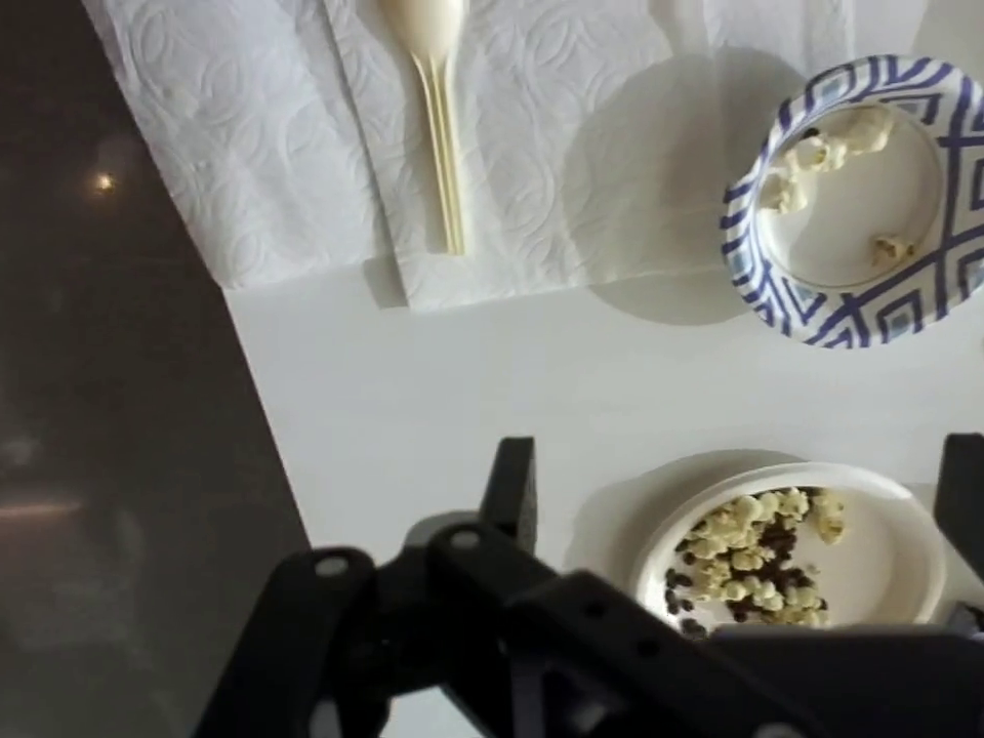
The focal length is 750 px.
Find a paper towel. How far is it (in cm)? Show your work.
Location: (228, 63)
Endpoints: (152, 151), (347, 94)
Size in pixels = sqrt((347 - 152)^2 + (151 - 94)^2) = 203 px
True size: about 10.6 cm
Distance from the camera = focal length * true size / size in pixels = 750 * 10.6 / 203 = 39.2 cm
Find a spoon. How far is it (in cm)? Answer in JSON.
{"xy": [423, 37], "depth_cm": 35.5}
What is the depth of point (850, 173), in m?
0.40
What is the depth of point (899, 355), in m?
0.46
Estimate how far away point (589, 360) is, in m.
0.45
